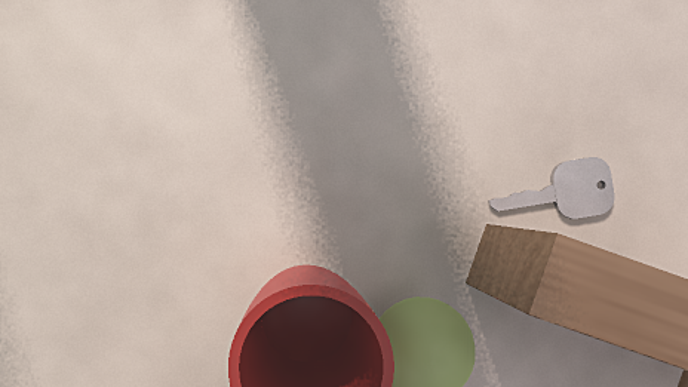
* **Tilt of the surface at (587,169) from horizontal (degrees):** 0
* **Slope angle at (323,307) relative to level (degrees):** 0
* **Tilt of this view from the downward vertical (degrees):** 4
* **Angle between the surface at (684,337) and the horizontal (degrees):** 0
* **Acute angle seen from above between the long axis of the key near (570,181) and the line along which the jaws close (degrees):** 8
